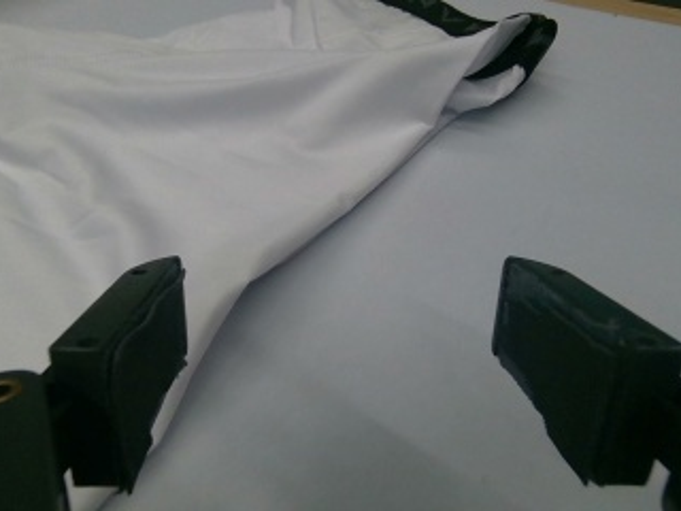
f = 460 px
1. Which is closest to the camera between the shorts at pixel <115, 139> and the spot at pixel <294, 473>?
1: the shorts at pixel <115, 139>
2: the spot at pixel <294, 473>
2
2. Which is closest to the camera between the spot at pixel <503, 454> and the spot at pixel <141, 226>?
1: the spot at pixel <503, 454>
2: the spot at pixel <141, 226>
1
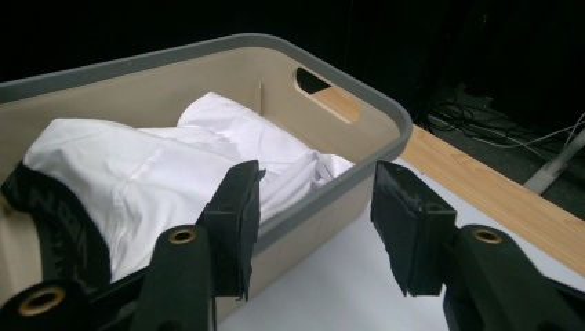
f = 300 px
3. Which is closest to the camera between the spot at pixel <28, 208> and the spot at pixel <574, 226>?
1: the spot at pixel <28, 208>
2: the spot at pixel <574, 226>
1
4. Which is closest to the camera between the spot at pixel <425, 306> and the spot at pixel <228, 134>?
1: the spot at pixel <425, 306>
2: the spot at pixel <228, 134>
1
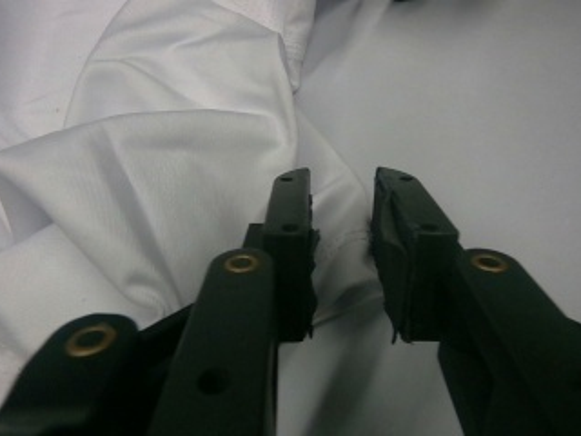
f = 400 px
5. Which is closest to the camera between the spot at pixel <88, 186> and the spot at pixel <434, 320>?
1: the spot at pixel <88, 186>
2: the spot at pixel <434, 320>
2
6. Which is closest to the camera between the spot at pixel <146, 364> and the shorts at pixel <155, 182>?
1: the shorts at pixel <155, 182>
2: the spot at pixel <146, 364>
2
